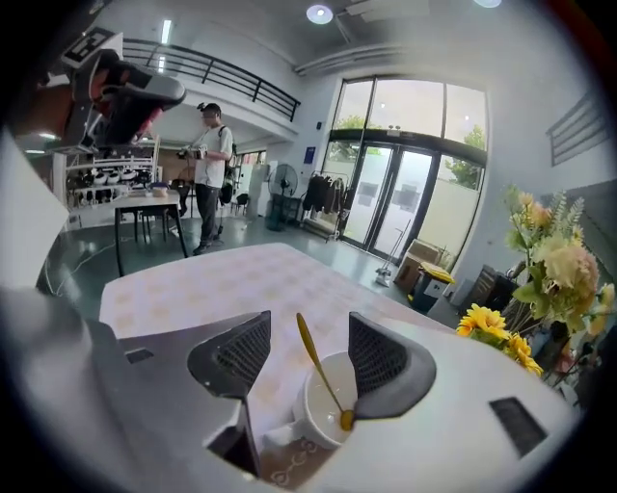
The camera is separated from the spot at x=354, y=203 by 3134mm.
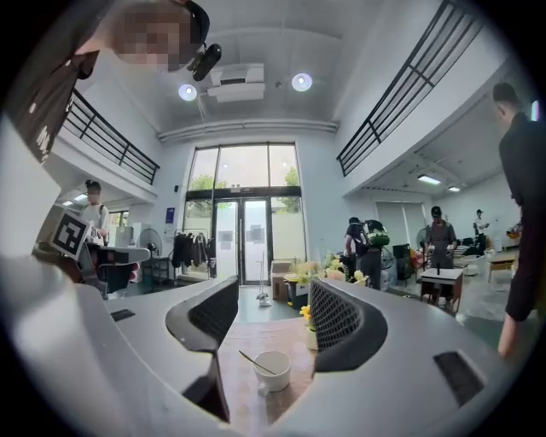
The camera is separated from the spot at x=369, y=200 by 3352mm.
